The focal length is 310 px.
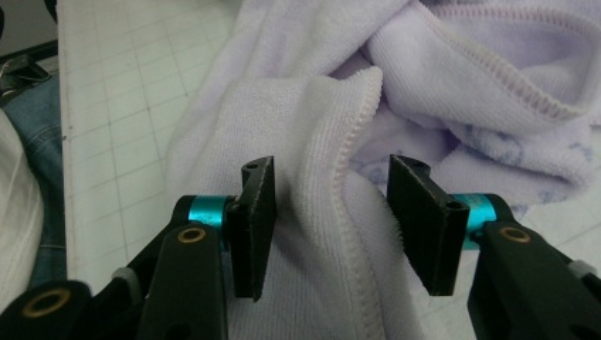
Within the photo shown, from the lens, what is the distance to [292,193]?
3.80 inches

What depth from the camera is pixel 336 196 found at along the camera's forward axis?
89mm

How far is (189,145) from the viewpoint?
0.486 ft

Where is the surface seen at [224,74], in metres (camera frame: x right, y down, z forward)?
(-0.043, -0.055, 0.176)

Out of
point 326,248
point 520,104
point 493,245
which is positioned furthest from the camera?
point 520,104

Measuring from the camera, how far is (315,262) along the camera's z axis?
88mm

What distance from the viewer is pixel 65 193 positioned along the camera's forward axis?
0.155 metres

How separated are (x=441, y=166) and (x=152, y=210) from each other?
12.9cm

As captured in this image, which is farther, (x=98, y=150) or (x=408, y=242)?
(x=98, y=150)

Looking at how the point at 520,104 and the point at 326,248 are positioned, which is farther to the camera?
the point at 520,104

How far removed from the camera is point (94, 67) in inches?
7.87

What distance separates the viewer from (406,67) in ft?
0.447

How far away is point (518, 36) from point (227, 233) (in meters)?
0.171

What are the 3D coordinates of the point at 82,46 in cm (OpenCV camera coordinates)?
(-15.1, -8.6, 21.2)

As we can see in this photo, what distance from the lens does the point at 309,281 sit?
0.300ft

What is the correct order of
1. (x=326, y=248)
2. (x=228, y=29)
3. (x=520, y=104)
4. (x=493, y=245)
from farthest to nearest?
(x=228, y=29) > (x=520, y=104) > (x=326, y=248) > (x=493, y=245)

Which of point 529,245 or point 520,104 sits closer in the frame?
point 529,245

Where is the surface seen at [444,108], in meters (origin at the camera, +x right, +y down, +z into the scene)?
(0.060, -0.025, 0.127)

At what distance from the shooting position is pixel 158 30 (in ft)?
0.695

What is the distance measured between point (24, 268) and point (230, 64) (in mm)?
207

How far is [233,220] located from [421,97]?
100mm

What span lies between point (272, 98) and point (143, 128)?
0.273 feet

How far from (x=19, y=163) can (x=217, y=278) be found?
30.8 cm
